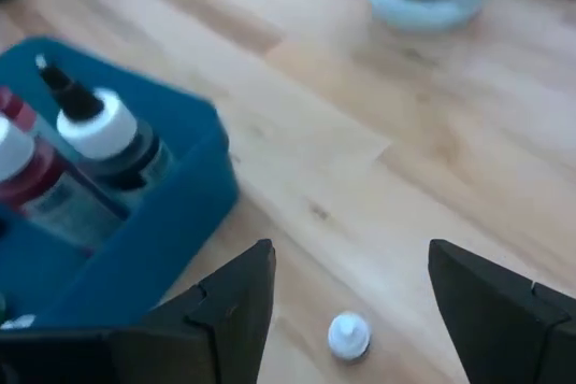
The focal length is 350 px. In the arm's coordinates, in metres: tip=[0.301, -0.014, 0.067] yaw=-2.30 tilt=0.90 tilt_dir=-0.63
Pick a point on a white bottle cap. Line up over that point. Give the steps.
White bottle cap: at (3, 146)
Going straight down, the gripper lands at: (358, 311)
Offset right in the image ≈ -0.142 m
Offset up in the image ≈ 0.050 m
Image right, in the arm's axes = (cos(yaw), sin(yaw)) = (cos(-2.30), sin(-2.30)) = (-0.666, -0.746)
Image up, in the arm's axes = (-sin(yaw), cos(yaw)) = (0.746, -0.666)
Move = offset right × image right + offset up × image up = -0.142 × (-0.666, -0.746) + 0.050 × (0.746, -0.666) = (0.132, 0.073) m
New position = tip + move = (0.301, -0.014) + (0.132, 0.073) = (0.433, 0.059) m
Distance to move = √(0.132² + 0.073²) = 0.151 m
Lined up already (within 0.02 m)? 0.151 ≥ 0.02, so no
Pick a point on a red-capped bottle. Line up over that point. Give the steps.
Red-capped bottle: at (25, 175)
Going straight down, the gripper lands at: (358, 311)
Offset right in the image ≈ -0.143 m
Offset up in the image ≈ 0.044 m
Image right, in the arm's axes = (cos(yaw), sin(yaw)) = (cos(-2.30), sin(-2.30)) = (-0.666, -0.746)
Image up, in the arm's axes = (-sin(yaw), cos(yaw)) = (0.746, -0.666)
Move = offset right × image right + offset up × image up = -0.143 × (-0.666, -0.746) + 0.044 × (0.746, -0.666) = (0.128, 0.077) m
New position = tip + move = (0.301, -0.014) + (0.128, 0.077) = (0.429, 0.063) m
Distance to move = √(0.128² + 0.077²) = 0.149 m
Lined up already (within 0.02 m)? 0.149 ≥ 0.02, so no
